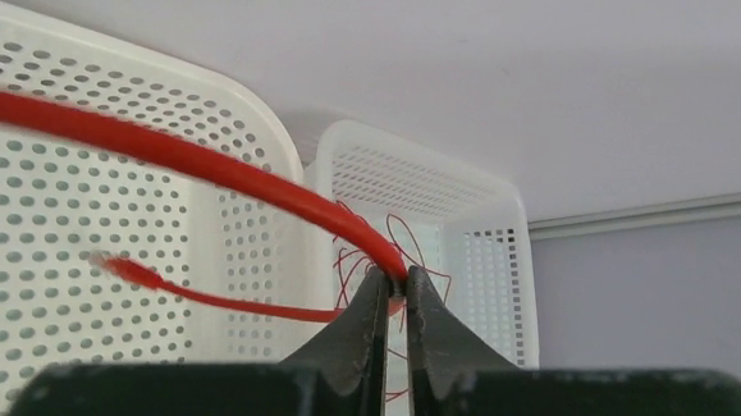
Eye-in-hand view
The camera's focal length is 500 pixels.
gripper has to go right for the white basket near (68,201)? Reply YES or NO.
NO
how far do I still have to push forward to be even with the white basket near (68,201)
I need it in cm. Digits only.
11.8
